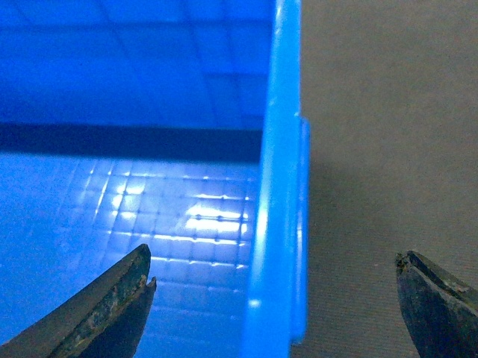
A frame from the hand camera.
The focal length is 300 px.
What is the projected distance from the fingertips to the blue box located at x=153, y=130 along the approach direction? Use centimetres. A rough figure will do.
25 cm
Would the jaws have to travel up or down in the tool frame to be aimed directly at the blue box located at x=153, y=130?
down
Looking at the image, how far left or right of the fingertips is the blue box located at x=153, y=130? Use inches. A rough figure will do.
left: 5 in
